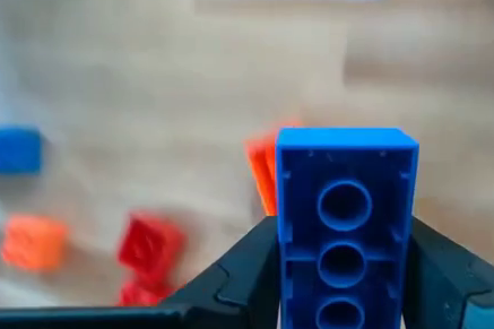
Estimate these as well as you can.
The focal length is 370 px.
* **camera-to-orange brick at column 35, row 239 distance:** 0.261 m
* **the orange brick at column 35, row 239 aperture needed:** 0.043 m
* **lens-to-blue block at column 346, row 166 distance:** 0.085 m
